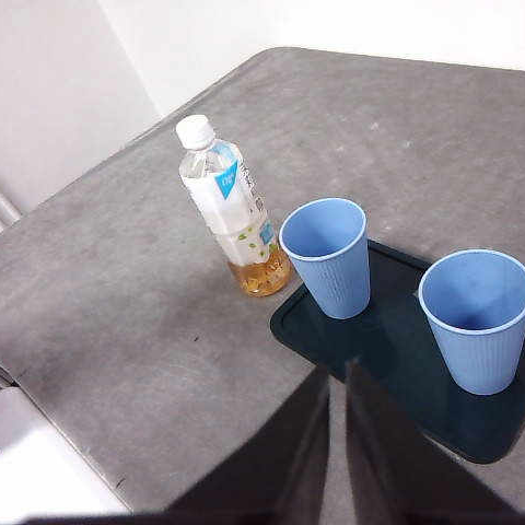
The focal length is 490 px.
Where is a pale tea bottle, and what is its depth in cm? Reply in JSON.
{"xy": [234, 213], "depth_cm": 48.6}
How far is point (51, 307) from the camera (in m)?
0.639
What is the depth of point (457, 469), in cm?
7.6
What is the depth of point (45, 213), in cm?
80.2
